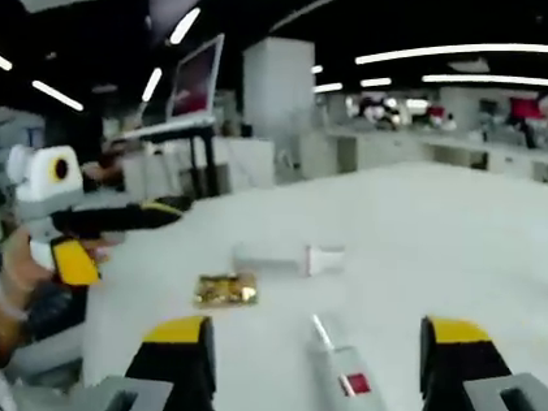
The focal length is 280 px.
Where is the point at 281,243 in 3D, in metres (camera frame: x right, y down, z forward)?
(0.010, 0.053, 0.379)

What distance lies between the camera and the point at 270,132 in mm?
4403

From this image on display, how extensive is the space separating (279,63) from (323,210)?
14.481 feet

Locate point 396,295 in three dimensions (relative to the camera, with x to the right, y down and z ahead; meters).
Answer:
(0.116, 0.089, 0.239)

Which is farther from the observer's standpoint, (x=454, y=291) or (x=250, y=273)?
(x=250, y=273)

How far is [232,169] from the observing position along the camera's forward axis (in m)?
2.084

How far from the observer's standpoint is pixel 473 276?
241mm

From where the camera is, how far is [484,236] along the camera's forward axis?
32.8 cm

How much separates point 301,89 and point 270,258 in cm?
456.8

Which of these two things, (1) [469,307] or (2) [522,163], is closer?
(1) [469,307]

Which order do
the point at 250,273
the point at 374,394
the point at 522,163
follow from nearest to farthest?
the point at 374,394 → the point at 250,273 → the point at 522,163

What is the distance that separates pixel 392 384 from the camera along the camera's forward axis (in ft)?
0.470

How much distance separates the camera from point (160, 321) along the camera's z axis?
0.228 meters

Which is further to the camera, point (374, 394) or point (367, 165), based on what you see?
point (367, 165)

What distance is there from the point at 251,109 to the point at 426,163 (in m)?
3.912

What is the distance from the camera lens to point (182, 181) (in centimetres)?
178.5

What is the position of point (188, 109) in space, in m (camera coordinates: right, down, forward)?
(-0.279, -0.296, 0.809)

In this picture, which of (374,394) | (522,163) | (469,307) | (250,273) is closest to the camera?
(374,394)

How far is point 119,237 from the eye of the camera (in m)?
0.280

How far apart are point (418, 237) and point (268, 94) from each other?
171.65 inches

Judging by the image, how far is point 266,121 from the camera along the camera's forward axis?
4362 millimetres

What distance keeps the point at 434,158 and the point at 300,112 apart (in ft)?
7.865

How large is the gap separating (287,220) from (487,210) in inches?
15.73
